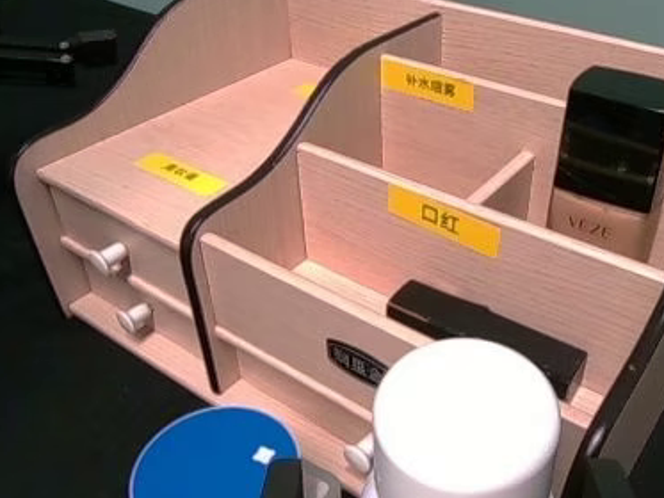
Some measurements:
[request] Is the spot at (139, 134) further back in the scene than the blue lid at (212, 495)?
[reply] yes
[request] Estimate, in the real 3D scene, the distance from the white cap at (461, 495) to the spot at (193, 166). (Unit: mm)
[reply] Around 244 mm.
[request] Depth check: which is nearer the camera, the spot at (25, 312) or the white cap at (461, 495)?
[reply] Closer: the white cap at (461, 495)
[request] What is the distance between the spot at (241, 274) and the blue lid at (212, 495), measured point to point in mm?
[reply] About 80 mm apart.
